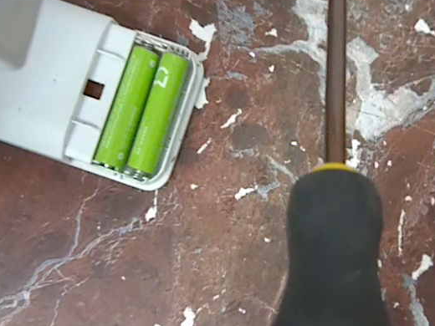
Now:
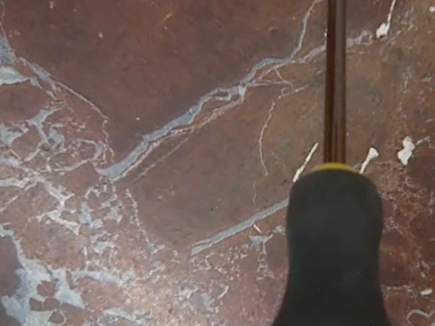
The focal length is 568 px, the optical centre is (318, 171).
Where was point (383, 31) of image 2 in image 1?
[151, 214]
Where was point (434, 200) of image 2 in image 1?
out of view
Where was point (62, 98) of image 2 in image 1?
out of view
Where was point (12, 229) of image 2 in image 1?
out of view
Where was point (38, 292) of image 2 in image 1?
out of view
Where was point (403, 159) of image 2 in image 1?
out of view
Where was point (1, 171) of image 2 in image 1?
out of view
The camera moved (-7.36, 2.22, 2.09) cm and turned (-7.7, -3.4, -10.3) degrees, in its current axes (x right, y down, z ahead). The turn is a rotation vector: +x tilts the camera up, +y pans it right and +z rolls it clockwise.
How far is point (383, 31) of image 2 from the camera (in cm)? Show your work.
Same point in image 1: (151, 214)
Lens distortion: small, but non-square pixels can throw off triangulation
Estimated depth ~ 20.1 cm
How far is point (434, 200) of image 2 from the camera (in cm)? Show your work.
Same point in image 1: out of view, so can't triangulate
Estimated depth ~ 20.0 cm
